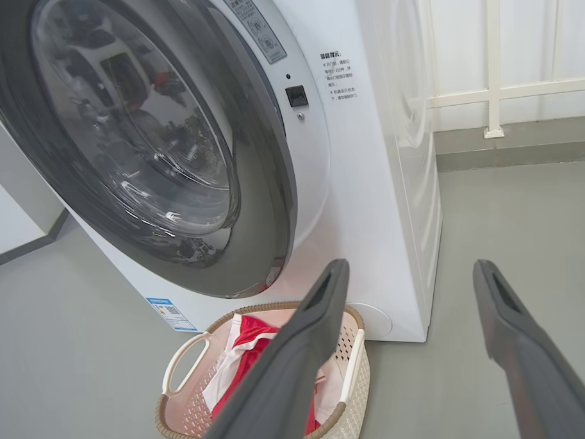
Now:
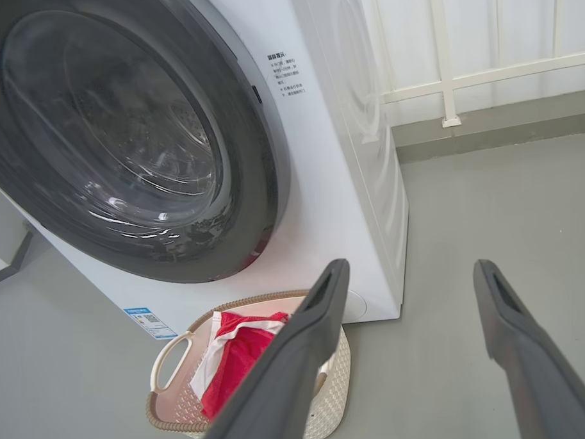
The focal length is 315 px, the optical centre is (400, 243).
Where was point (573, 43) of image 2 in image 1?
out of view
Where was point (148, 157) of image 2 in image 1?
[180, 149]
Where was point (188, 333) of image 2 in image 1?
[206, 334]
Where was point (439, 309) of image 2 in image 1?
[468, 336]
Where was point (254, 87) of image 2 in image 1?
[300, 86]
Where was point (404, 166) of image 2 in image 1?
[441, 175]
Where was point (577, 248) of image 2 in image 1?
out of view
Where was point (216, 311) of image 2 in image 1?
[237, 314]
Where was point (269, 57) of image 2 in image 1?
[322, 56]
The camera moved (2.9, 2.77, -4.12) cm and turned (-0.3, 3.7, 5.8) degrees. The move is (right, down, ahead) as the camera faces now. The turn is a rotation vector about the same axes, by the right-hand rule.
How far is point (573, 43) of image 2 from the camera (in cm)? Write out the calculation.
Same point in image 1: out of view, so can't triangulate
Depth ~ 112.1 cm
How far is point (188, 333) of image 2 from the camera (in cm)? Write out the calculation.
Same point in image 1: (206, 334)
Lens distortion: small
With the camera's turn undone = (206, 334) rotated by (0.3, -3.7, -5.8) degrees = (188, 357)
Disparity in y = 357 - 333 = 24 px
Pixels from centre = 357 - 243 = 114 px
Depth = (focal length * move down - pixels from centre * move ahead) / disparity = (315 * 2.77 - 114 * (-4.12)) / 24 = (872.55 - (-469.68)) / 24 = 1342.23 / 24 = 55.9 cm
